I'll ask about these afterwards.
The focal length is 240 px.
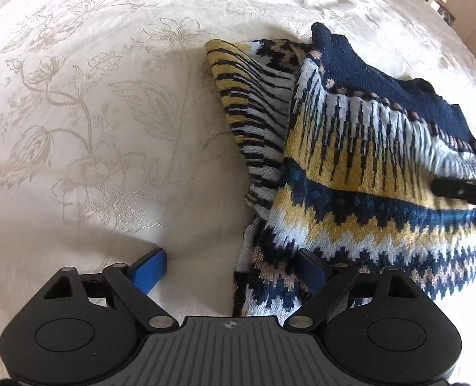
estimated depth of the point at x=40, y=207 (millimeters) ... 116
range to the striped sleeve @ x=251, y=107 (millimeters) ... 147
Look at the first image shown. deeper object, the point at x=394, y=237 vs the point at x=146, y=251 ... point at x=394, y=237
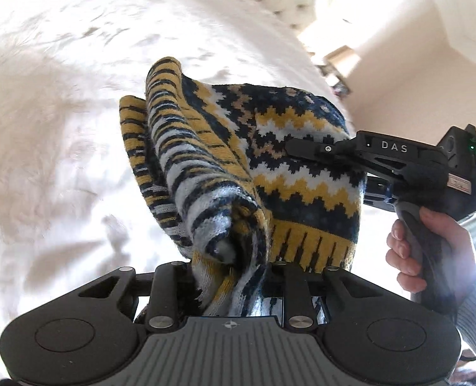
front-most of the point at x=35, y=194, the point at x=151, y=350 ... point at x=151, y=350
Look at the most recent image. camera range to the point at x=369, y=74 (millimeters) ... 1692
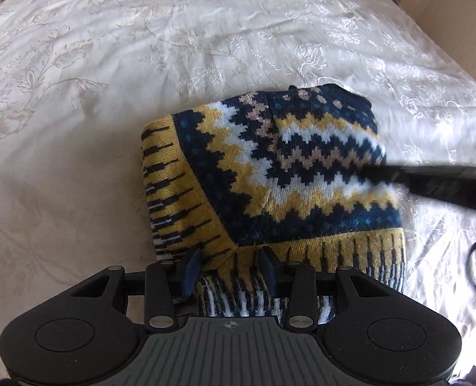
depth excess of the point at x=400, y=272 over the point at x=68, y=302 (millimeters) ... 80
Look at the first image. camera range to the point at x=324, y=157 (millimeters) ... 149
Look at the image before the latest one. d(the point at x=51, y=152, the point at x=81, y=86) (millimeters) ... 87
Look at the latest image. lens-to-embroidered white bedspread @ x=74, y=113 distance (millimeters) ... 154
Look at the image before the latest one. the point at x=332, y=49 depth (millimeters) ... 1546
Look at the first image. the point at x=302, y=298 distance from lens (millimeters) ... 122
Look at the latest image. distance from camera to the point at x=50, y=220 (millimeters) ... 129
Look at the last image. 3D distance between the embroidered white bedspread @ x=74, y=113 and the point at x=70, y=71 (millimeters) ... 63
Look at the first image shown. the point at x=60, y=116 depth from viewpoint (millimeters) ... 133
